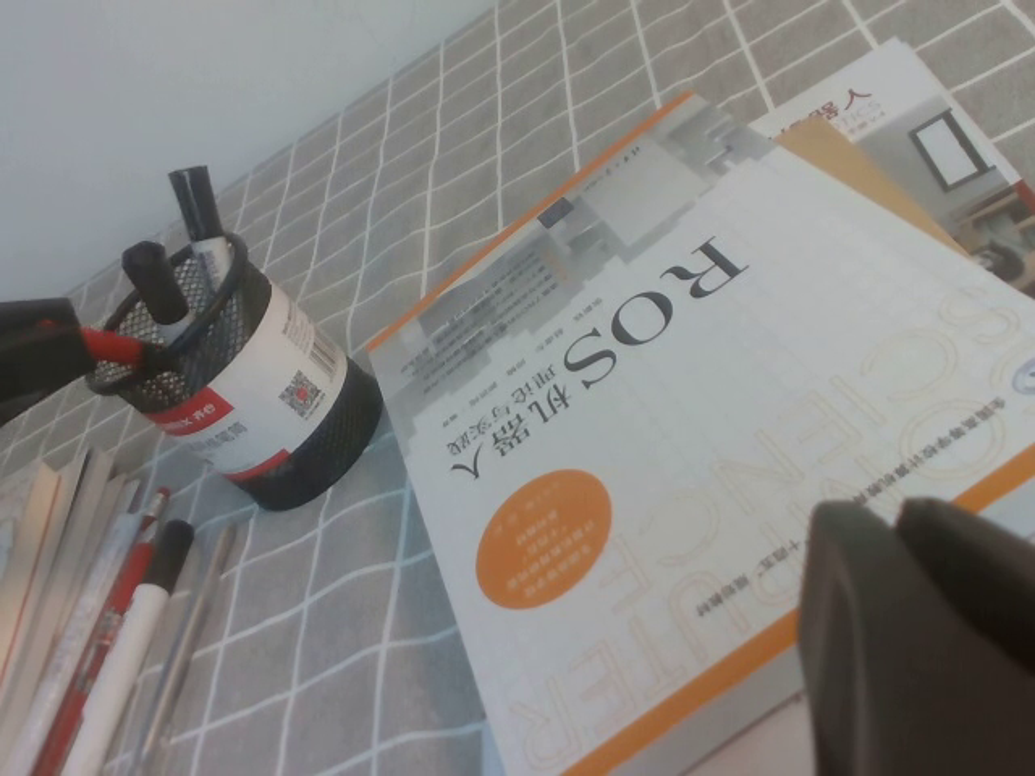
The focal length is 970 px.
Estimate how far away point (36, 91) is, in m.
0.728
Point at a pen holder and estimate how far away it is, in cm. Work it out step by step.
Location: (249, 388)
Opposite edges: (197, 454), (297, 309)
Size in pixels = √((297 - 197)² + (454 - 309)²) = 176 px
Physical size ≈ 7.7 cm
Distance from the camera = focal length · physical size / size in pixels = 970 · 7.7 / 176 = 42.4 cm
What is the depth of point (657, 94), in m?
0.510
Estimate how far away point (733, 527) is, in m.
0.259
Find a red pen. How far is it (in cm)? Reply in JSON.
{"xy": [70, 712], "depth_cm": 43.2}
